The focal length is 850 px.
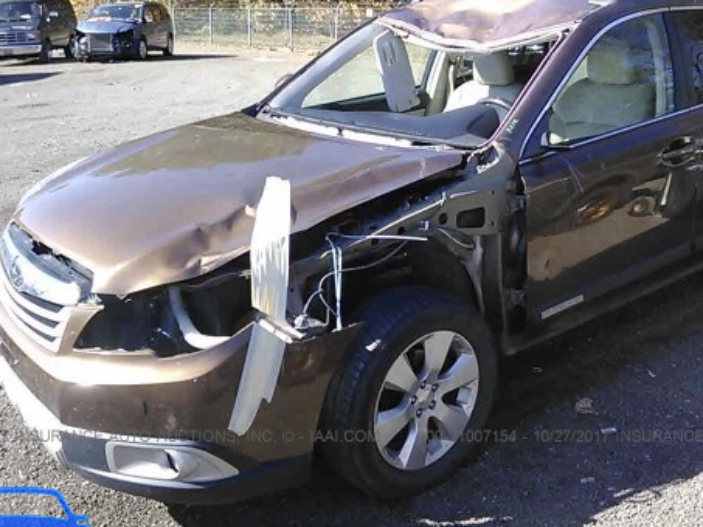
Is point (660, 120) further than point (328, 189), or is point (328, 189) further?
point (660, 120)

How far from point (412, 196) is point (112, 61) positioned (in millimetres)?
23865

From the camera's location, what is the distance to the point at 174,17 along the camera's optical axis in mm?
34277

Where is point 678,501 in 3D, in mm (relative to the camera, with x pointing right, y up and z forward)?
(1241, -904, 3178)

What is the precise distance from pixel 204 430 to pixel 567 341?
2417mm

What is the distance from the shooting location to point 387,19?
448 centimetres

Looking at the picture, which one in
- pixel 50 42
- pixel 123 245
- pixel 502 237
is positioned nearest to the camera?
pixel 123 245

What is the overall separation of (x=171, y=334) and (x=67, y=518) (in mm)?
910

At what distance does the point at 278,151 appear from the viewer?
3617mm

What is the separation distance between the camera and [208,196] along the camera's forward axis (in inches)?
124

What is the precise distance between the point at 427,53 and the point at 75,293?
2.66m

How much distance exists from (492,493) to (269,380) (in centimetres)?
109

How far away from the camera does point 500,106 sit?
3819mm

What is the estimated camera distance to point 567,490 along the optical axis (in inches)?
129

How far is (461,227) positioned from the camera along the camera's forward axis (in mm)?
3304

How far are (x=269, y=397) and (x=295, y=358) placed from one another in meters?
0.15

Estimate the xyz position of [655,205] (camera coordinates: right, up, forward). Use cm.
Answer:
(147, 28, 404)

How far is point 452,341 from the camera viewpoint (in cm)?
320

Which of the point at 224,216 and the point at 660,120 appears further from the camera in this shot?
the point at 660,120

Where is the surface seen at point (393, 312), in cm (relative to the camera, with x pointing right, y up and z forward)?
(15, -17, 301)

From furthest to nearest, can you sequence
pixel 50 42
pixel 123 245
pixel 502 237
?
pixel 50 42
pixel 502 237
pixel 123 245

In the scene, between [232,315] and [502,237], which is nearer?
[232,315]

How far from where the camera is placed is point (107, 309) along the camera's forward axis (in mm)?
2860
